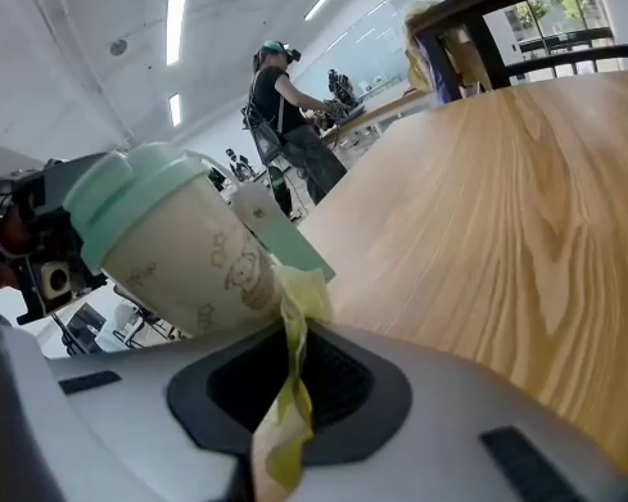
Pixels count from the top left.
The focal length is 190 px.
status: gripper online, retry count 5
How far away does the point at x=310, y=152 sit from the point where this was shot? 109.6 cm
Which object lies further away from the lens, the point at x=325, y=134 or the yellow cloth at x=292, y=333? the point at x=325, y=134
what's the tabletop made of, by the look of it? Light wood with visible grain
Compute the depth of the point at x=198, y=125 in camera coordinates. 393.7 cm
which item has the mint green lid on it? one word Cup
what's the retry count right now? 5 retries
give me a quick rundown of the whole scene A tilted wide-angle view shows a wooden table on the right and a pale cup with a mint green lid on the left, with a crumpled yellowish strip at the gripper. Behind them, a person in a dark top and headgear stands working at another table. The room is bright, with white walls and long ceiling lights.
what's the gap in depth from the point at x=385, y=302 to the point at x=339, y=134 99.5 cm
